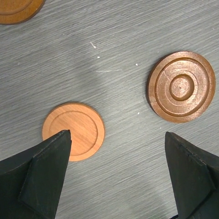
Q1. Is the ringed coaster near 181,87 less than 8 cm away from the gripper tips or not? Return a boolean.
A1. False

